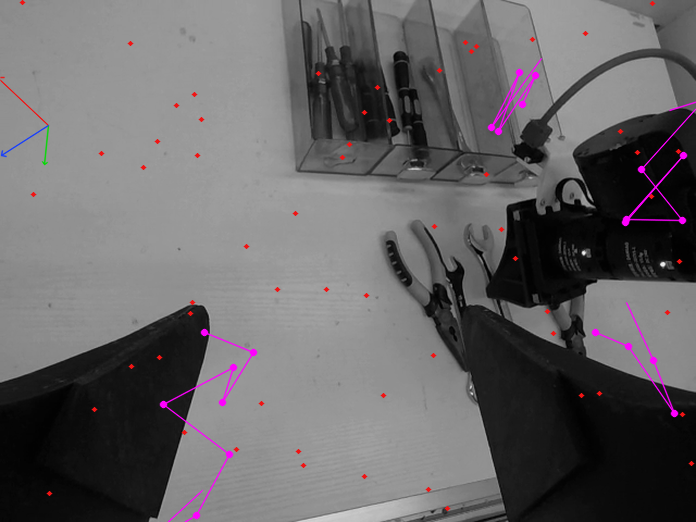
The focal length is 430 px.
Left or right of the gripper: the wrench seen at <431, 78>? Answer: Right.
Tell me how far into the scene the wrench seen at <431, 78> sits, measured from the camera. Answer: 49.6 centimeters.
